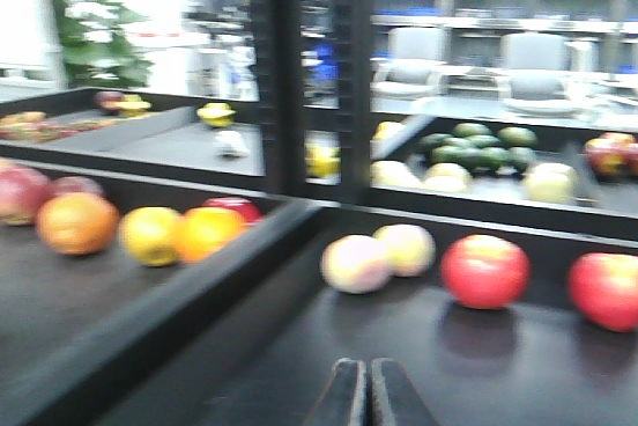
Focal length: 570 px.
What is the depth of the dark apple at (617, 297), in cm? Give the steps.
True size ≈ 9.2 cm
Endpoints: (615, 330), (620, 254)
Apparent size = √((620 - 615)² + (330 - 254)²) = 76 px
Distance from the camera = focal length · true size / apparent size = 570 · 9.2 / 76 = 69.0 cm
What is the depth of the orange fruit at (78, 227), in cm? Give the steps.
True size ≈ 9.0 cm
Endpoints: (78, 192), (78, 254)
Apparent size = 254 - 192 = 62 px
Distance from the camera = focal length · true size / apparent size = 570 · 9.0 / 62 = 82.7 cm
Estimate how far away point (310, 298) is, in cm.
74.7
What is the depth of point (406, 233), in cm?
79.4
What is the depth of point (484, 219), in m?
0.92
